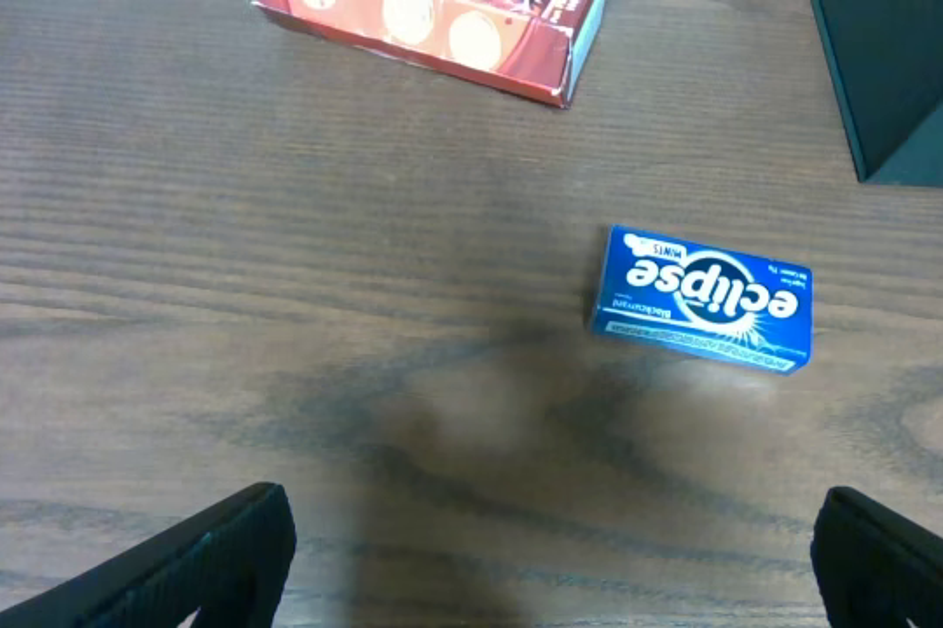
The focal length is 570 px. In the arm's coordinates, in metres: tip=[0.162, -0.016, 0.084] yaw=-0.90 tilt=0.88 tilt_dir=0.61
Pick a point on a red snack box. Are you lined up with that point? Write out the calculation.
Red snack box: at (512, 44)
Going straight down, the gripper lands at: (521, 541)
Offset right in the image ≈ -0.011 m
Offset up in the image ≈ 0.185 m
Image right, in the arm's axes = (cos(yaw), sin(yaw)) = (cos(-0.90), sin(-0.90)) = (0.622, -0.783)
Image up, in the arm's axes = (-sin(yaw), cos(yaw)) = (0.783, 0.622)
Move = offset right * image right + offset up * image up = -0.011 * (0.622, -0.783) + 0.185 * (0.783, 0.622) = (0.138, 0.124) m
New position = tip + move = (0.162, -0.016) + (0.138, 0.124) = (0.300, 0.108) m
Length of the move = sqrt(0.138^2 + 0.124^2) = 0.186 m
Lined up (within 0.02 m)? 0.186 >= 0.02, so no
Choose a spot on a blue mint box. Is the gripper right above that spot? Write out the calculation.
Blue mint box: at (697, 299)
Going straight down, the gripper lands at: (521, 541)
Offset right in the image ≈ 0.059 m
Offset up in the image ≈ 0.079 m
Image right, in the arm's axes = (cos(yaw), sin(yaw)) = (cos(-0.90), sin(-0.90)) = (0.622, -0.783)
Image up, in the arm's axes = (-sin(yaw), cos(yaw)) = (0.783, 0.622)
Move = offset right * image right + offset up * image up = 0.059 * (0.622, -0.783) + 0.079 * (0.783, 0.622) = (0.099, 0.003) m
New position = tip + move = (0.162, -0.016) + (0.099, 0.003) = (0.261, -0.013) m
Length of the move = sqrt(0.099^2 + 0.003^2) = 0.099 m
Lined up (within 0.02 m)? 0.099 >= 0.02, so no
